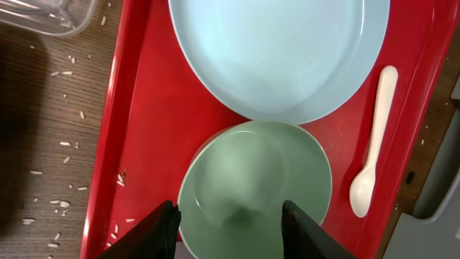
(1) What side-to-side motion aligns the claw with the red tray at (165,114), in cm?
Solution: 5.0 to the left
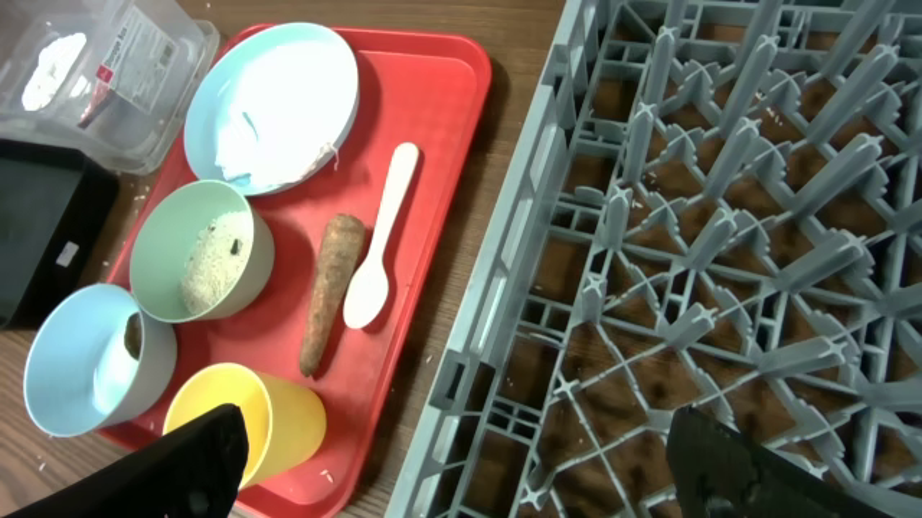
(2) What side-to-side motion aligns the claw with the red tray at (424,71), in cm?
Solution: 3.1 to the left
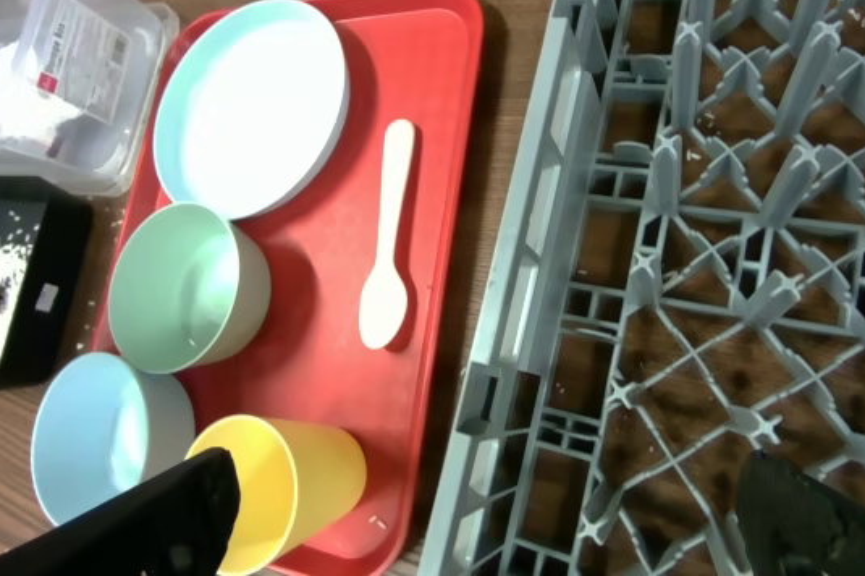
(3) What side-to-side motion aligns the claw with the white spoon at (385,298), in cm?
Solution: 6.6 to the left
